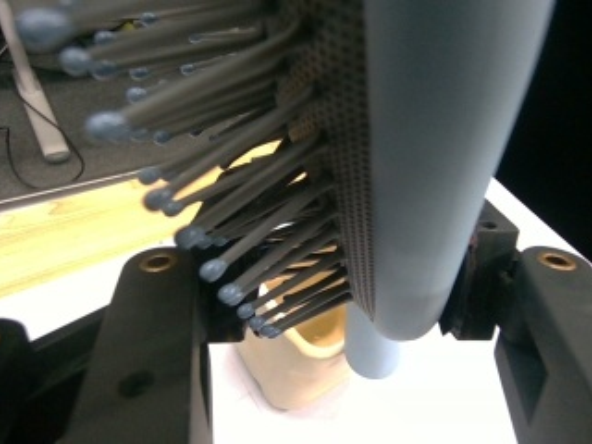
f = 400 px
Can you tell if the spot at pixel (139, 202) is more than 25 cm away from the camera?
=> yes
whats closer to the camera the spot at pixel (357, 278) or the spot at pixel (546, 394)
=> the spot at pixel (546, 394)
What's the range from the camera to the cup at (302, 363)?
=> ~21.3 cm
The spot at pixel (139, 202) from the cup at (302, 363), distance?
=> ~26.3 cm
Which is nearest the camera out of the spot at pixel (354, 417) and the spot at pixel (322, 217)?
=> the spot at pixel (322, 217)
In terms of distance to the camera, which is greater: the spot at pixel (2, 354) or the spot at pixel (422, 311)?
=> the spot at pixel (422, 311)
